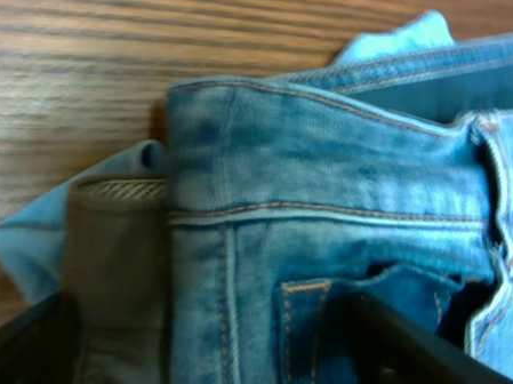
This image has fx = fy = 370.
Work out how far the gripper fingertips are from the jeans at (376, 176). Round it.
0.06 metres
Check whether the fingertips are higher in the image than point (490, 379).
yes
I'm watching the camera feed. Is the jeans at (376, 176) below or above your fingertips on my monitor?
above
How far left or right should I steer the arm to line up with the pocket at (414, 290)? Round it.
0.06 metres to the right
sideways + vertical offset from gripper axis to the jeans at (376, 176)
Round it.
0.05 metres to the right, 0.03 metres up
